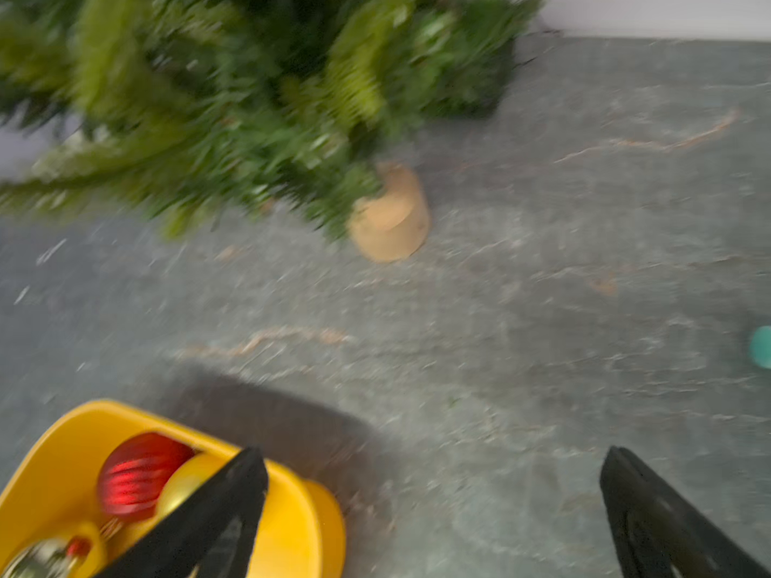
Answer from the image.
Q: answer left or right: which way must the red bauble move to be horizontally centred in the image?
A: Right
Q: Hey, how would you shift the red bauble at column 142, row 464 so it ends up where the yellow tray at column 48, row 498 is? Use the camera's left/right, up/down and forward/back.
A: 79 millimeters to the left, then 29 millimeters down, then 12 millimeters forward
